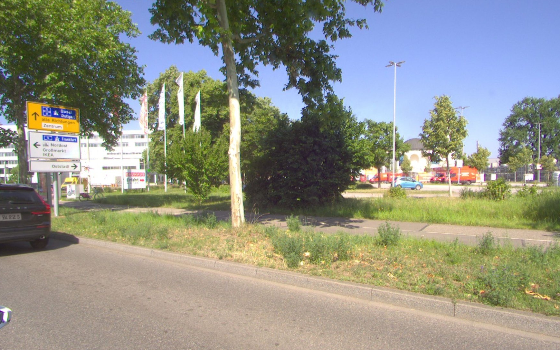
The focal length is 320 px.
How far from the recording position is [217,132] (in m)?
54.7

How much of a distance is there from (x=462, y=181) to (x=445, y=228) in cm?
5422

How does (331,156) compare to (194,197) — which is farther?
(194,197)

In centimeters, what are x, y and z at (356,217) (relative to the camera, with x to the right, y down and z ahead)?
(313, 166, 1270)

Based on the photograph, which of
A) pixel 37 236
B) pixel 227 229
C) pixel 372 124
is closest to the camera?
pixel 37 236

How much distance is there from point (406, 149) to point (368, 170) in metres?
19.7

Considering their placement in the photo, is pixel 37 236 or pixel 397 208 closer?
pixel 37 236

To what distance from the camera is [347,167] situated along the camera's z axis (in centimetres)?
1471

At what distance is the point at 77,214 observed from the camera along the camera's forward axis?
14.7 m

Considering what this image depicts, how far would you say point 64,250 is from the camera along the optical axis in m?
7.82

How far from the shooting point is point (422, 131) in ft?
64.8

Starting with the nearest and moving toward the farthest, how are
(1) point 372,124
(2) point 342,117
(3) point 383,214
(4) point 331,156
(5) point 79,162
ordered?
(2) point 342,117, (3) point 383,214, (4) point 331,156, (5) point 79,162, (1) point 372,124

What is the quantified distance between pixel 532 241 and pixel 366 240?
4.40 m

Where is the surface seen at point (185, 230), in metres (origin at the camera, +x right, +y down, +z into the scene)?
(-2.90, 1.64, 9.75)

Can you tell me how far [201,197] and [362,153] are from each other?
37.3 feet

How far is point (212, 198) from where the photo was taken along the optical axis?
2421 centimetres

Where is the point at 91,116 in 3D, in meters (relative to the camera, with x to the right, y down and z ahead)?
(-10.24, -3.07, 17.73)

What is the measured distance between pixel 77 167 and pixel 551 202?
19.4m

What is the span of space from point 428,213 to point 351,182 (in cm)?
378

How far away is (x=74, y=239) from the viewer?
9.17 metres

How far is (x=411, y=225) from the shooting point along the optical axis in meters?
10.6

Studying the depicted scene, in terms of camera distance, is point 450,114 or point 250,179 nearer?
point 250,179

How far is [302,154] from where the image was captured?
1483cm
